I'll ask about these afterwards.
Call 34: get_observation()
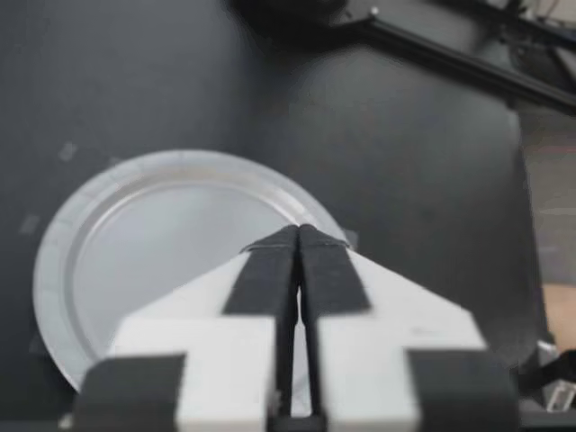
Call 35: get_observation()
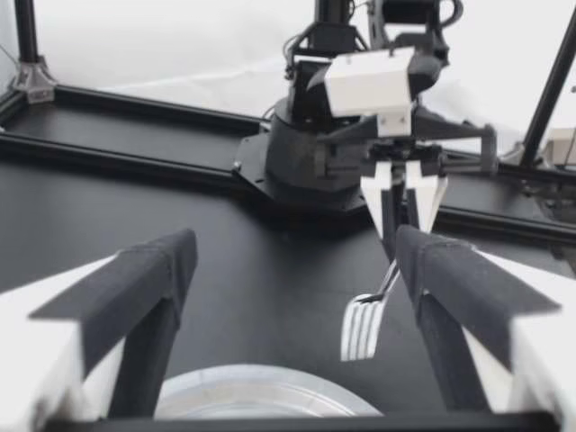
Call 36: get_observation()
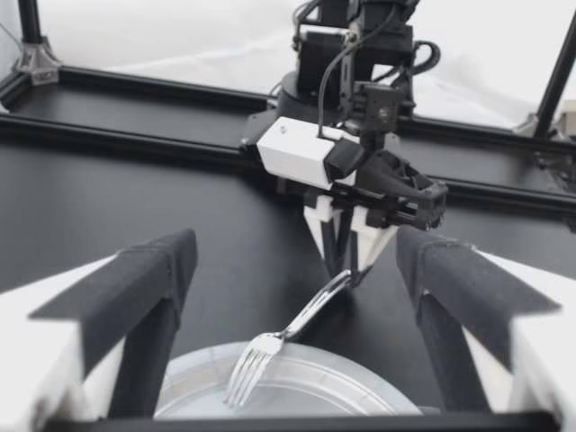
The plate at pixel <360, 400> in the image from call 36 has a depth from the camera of 0.419 meters.
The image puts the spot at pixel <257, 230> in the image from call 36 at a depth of 0.591 meters.
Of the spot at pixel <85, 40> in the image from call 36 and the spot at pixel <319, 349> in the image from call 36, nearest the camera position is the spot at pixel <319, 349> in the image from call 36.
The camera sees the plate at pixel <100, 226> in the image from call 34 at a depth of 0.456 meters.
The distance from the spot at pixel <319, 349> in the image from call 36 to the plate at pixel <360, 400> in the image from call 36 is 0.053 meters.
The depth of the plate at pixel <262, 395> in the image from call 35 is 0.440 meters.
